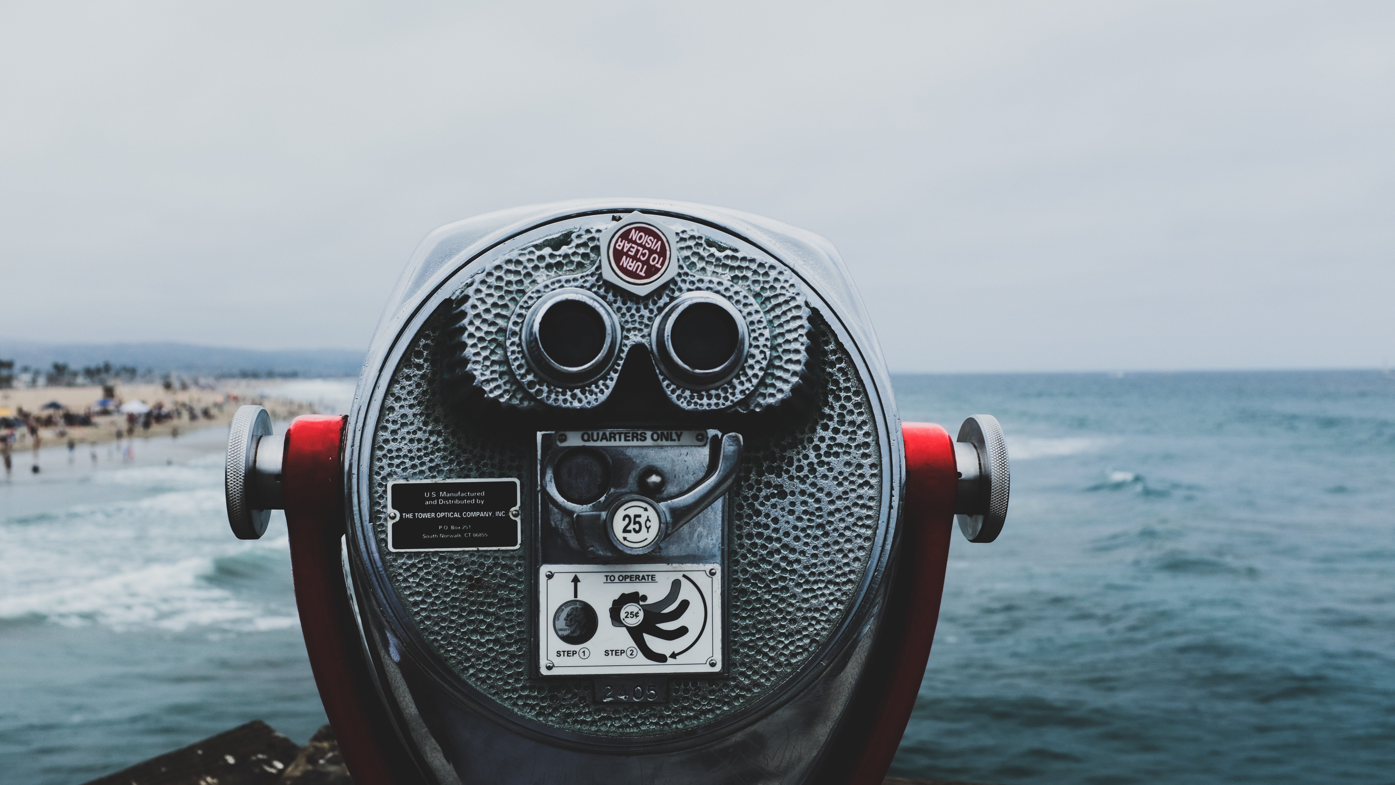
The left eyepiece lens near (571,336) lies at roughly 26.3 in from the camera.
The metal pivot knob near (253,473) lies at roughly 28.7 in from the camera.
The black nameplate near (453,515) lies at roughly 26.6 in from the camera.
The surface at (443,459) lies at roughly 27.1 in from the camera.
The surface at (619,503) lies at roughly 26.0 in from the camera.
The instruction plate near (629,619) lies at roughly 26.9 in from the camera.
